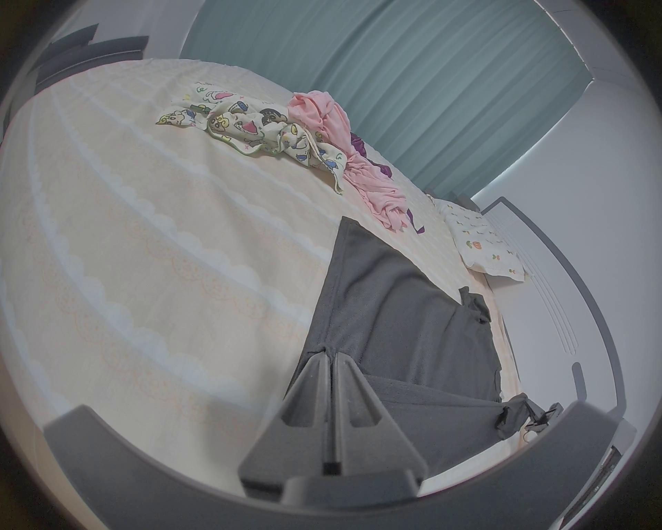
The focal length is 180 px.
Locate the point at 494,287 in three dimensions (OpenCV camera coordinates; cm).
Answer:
(87.3, 11.5, 73.9)

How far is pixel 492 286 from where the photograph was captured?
0.757 meters

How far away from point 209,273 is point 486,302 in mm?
956

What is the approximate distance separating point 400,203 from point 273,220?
26.6cm

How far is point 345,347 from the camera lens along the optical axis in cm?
14.1

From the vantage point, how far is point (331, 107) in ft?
0.850

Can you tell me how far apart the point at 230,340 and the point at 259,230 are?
106 mm

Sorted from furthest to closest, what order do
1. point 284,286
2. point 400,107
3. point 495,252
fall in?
point 400,107 > point 495,252 > point 284,286

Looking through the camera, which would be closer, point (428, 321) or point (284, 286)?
point (284, 286)

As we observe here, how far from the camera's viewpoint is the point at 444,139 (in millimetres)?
1083

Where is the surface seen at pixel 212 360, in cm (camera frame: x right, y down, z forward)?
(-7.6, 6.1, 9.4)

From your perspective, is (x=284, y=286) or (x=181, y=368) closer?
(x=181, y=368)

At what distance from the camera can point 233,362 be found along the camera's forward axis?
10.1cm

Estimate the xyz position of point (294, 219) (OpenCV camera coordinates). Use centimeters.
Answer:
(-4.3, -5.4, 20.6)

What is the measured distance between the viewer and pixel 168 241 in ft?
0.365

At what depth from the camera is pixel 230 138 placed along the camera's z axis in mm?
215

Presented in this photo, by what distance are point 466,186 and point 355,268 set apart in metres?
1.768

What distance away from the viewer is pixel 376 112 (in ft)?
3.570

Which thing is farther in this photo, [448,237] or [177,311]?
[448,237]

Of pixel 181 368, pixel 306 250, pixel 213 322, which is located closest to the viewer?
pixel 181 368

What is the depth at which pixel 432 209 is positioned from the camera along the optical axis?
88.5cm

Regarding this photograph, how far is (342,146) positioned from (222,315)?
0.357 meters

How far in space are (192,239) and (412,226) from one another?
1.641 ft
